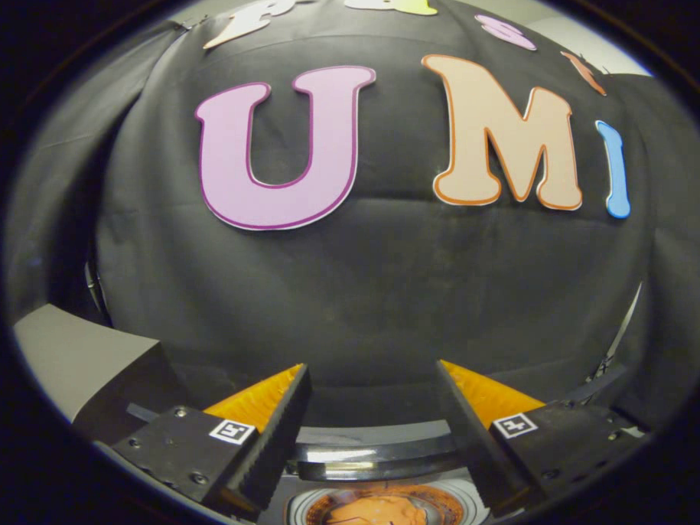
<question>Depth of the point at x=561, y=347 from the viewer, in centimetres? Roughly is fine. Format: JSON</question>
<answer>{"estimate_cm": 33}</answer>
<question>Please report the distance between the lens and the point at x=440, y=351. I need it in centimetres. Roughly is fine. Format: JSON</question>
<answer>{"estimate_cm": 33}</answer>
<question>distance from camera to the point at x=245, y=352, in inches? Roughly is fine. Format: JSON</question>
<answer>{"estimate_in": 13}</answer>
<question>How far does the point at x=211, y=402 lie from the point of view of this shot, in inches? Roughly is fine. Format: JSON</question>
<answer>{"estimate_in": 15}</answer>
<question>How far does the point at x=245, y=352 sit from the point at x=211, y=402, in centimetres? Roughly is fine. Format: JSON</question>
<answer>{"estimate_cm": 21}</answer>
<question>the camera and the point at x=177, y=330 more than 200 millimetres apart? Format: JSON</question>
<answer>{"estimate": true}</answer>
